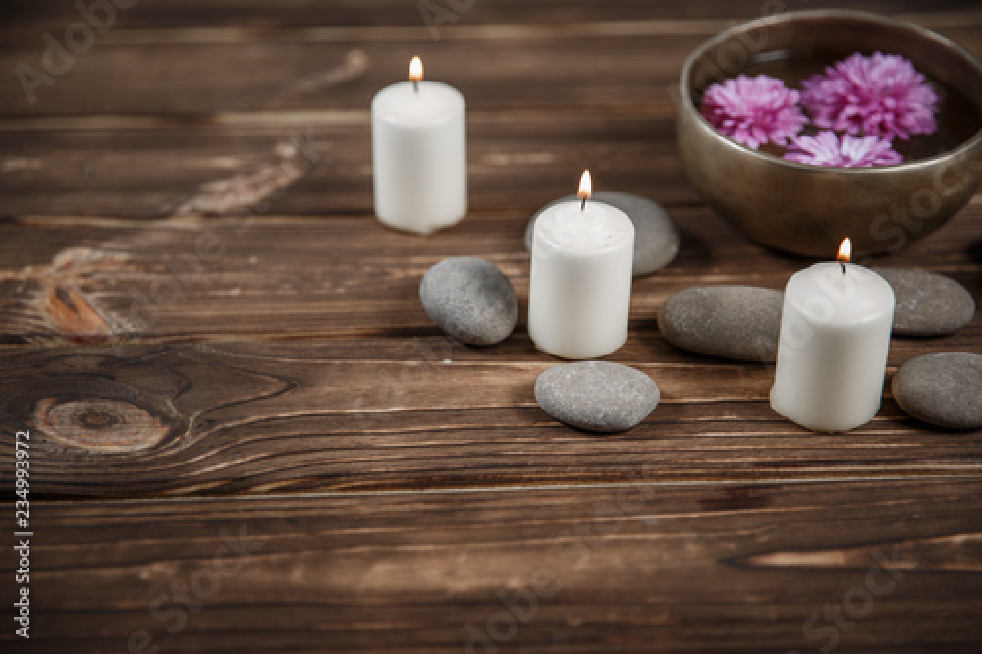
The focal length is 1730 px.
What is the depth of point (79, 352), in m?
0.679
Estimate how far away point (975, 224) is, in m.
0.757
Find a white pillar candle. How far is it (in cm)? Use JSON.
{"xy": [833, 346], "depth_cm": 61.7}
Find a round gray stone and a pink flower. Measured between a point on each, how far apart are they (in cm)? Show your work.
Round gray stone: at (645, 228), depth ≈ 73.3 cm
Pink flower: at (872, 97), depth ≈ 72.4 cm
Difference across the image ≈ 10.9 cm
Depth difference = 73.3 - 72.4 = 0.9 cm
Straight-line distance = √(difference across the image² + depth difference²) = √(10.9² + 0.9²) = 10.9 cm
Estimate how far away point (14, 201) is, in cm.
77.3
